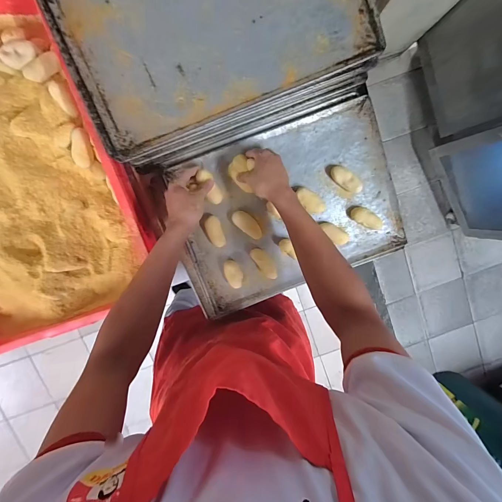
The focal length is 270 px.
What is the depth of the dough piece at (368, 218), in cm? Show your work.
Edges: (349, 209), (383, 227)
Real size ~ 8.3 cm
Size in the image = sqrt((383 - 349)**2 + (227 - 209)**2) = 38 px
Depth = focal length * real size / size in the image = 270 * 8.3 / 38 = 59.0 cm
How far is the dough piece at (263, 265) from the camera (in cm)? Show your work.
Edges: (254, 248), (274, 279)
Real size ~ 8.2 cm
Size in the image = sqrt((274 - 254)**2 + (279 - 248)**2) = 37 px
Depth = focal length * real size / size in the image = 270 * 8.2 / 37 = 59.8 cm
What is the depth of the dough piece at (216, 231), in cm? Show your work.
Edges: (209, 215), (219, 247)
Real size ~ 7.2 cm
Size in the image = sqrt((219 - 209)**2 + (247 - 215)**2) = 34 px
Depth = focal length * real size / size in the image = 270 * 7.2 / 34 = 57.2 cm
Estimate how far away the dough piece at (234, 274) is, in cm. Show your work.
Edges: (226, 260), (240, 288)
Real size ~ 6.7 cm
Size in the image = sqrt((240 - 226)**2 + (288 - 260)**2) = 31 px
Depth = focal length * real size / size in the image = 270 * 6.7 / 31 = 58.4 cm
